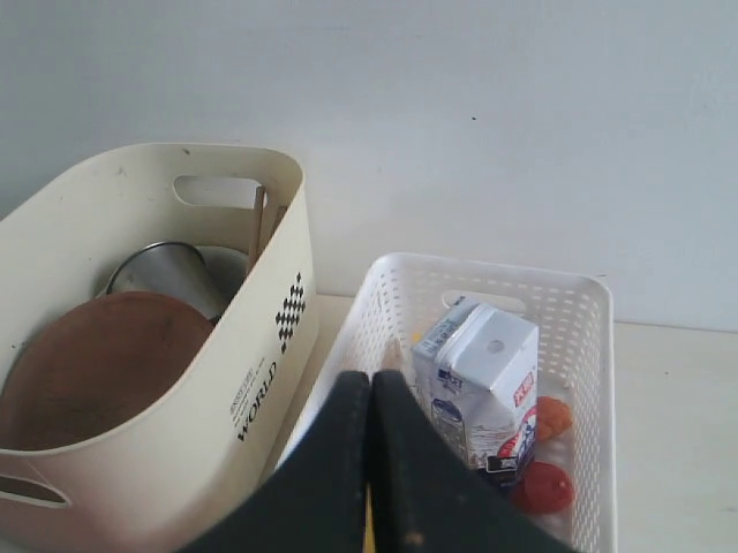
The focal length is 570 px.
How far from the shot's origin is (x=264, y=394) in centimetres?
34.0

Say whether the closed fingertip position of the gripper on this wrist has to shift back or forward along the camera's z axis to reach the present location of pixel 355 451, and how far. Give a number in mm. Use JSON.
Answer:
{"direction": "back", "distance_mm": 36}

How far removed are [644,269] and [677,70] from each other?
0.143 meters

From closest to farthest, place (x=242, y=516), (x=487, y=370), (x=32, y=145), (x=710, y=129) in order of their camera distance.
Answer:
(x=242, y=516) → (x=487, y=370) → (x=710, y=129) → (x=32, y=145)

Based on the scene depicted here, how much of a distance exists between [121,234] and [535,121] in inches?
12.30

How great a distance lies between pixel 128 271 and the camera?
40.4 cm

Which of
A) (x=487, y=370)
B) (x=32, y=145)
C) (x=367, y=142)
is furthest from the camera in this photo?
(x=32, y=145)

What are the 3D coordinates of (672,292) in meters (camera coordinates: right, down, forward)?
(0.214, 0.027, 0.402)

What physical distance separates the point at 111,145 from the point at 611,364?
38.0cm

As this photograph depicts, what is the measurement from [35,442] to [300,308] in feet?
0.571

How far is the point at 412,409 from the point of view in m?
0.097

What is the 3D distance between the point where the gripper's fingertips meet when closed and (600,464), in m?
0.184

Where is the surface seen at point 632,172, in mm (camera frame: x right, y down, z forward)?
(162, -50, 350)

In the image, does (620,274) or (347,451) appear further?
(620,274)

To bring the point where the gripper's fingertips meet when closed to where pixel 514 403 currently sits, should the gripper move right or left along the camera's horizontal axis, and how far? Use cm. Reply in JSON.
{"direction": "right", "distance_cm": 6.4}

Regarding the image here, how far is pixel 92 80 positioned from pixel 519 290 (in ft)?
1.069

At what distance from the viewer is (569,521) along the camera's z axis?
0.315 m

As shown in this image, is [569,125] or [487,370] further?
[569,125]

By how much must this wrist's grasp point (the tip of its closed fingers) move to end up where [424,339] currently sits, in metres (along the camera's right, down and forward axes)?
(0.025, 0.006, 0.142)

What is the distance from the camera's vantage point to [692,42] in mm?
294

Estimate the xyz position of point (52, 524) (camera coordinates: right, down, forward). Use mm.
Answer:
(-154, 132, 280)

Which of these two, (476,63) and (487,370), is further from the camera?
(476,63)

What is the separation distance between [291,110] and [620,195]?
220 millimetres

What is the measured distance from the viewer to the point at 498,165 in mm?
371

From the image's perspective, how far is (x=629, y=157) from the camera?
1.129 ft

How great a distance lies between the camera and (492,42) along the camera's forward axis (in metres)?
0.318

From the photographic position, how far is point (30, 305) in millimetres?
373
